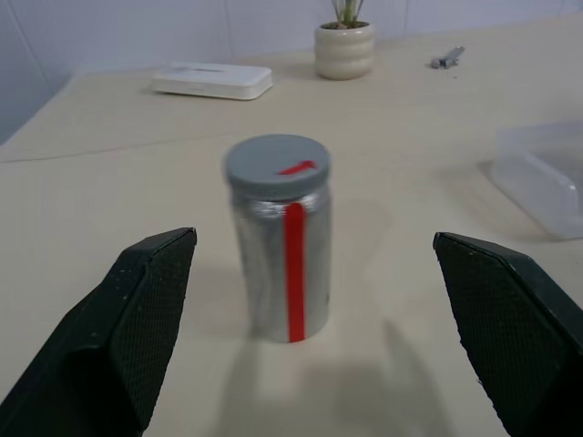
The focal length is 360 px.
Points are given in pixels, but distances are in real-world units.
direct distance the spot at pixel <134, 259>–the spot at pixel <304, 361>	12.1 cm
range to the spot at pixel <134, 259>	7.4 cm
the spot at pixel <376, 360> to the spot at pixel <114, 327> straight line	14.1 cm
the spot at pixel <376, 360> depth	17.0 cm
sensor-to-spot at pixel <304, 361> distance	17.1 cm
the spot at pixel <114, 327> depth	5.9 cm
